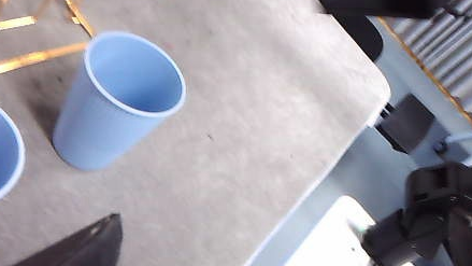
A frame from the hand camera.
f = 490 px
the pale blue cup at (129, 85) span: 11.9 centimetres
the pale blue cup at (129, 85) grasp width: 7.3 centimetres
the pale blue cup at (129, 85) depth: 41.7 centimetres
